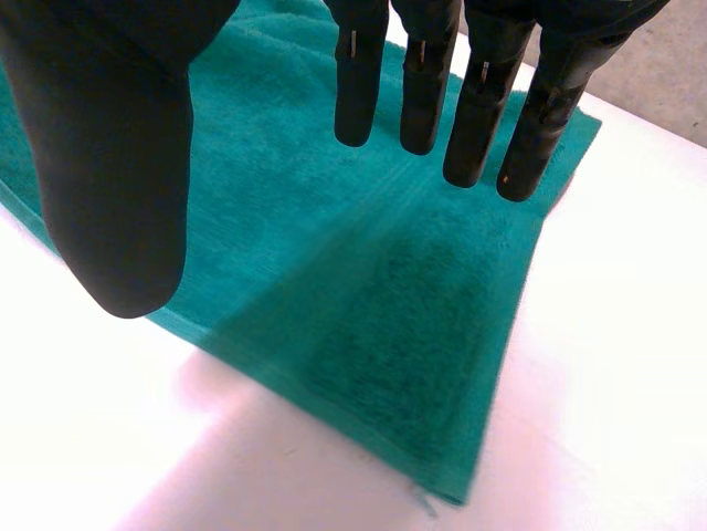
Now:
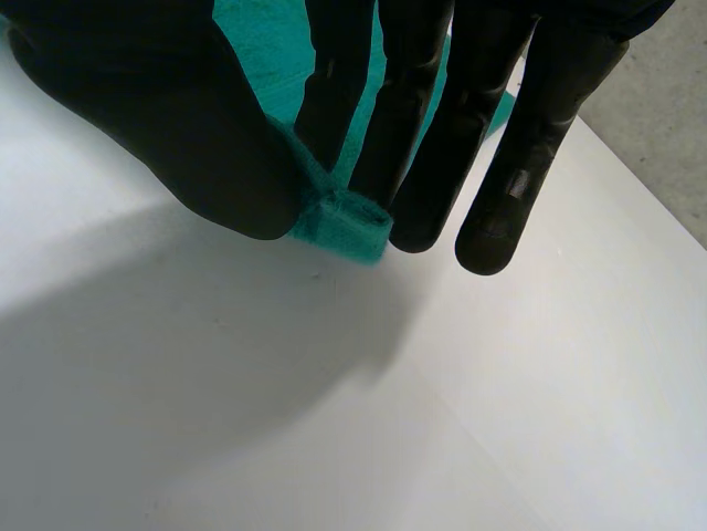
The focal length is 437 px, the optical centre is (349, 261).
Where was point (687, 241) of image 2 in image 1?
out of view
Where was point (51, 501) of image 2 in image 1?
out of view
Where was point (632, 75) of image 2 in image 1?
[654, 48]
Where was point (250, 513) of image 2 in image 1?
out of view
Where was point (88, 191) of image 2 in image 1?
[215, 366]
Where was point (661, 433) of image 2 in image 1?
out of view
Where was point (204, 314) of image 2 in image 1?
[347, 454]
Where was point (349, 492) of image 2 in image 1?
out of view
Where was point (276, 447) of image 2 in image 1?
out of view
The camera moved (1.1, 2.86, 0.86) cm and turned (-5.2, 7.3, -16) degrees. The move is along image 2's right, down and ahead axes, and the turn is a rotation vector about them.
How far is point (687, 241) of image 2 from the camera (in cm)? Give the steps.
Same point in image 1: out of view, so can't triangulate
Depth ≈ 52.3 cm
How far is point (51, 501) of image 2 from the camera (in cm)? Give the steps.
Same point in image 1: out of view, so can't triangulate
Depth ≈ 9.7 cm
